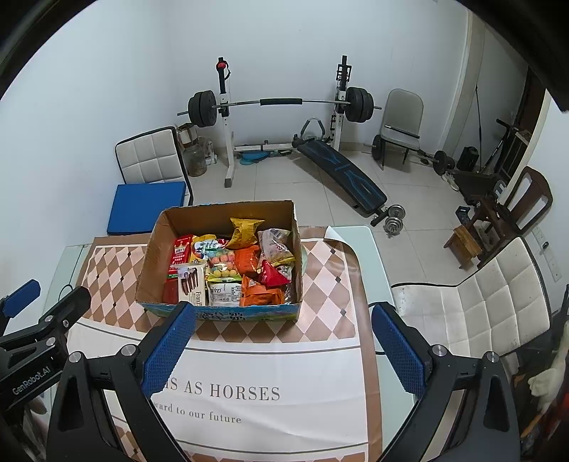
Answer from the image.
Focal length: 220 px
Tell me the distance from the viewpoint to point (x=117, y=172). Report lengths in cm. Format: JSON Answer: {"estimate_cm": 91.5}
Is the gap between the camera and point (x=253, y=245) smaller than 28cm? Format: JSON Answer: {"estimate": false}
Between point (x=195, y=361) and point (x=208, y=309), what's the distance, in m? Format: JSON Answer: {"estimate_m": 0.143}
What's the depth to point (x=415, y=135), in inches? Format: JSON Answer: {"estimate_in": 65.1}
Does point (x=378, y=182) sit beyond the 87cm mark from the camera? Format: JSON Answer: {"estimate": true}
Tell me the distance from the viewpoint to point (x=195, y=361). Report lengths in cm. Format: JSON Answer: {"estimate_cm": 38.1}
